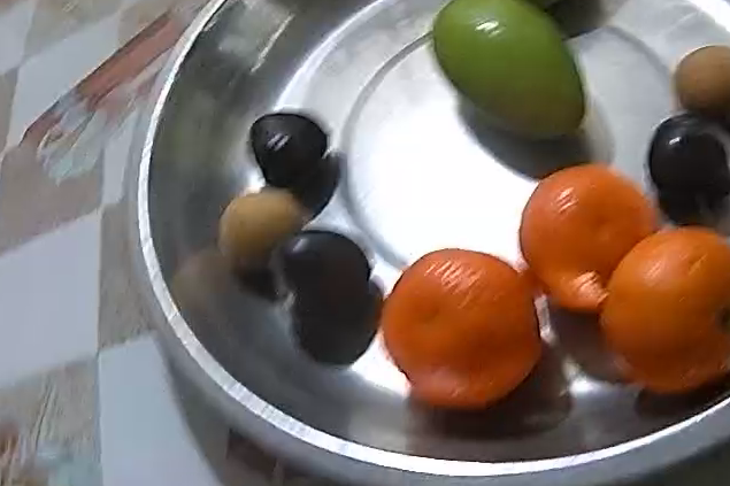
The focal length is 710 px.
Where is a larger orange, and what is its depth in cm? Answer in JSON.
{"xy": [677, 305], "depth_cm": 14.2}
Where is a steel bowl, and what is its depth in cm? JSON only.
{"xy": [327, 24], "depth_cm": 25.0}
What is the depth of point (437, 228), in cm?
21.0
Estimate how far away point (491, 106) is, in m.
0.20
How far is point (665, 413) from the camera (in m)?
0.15
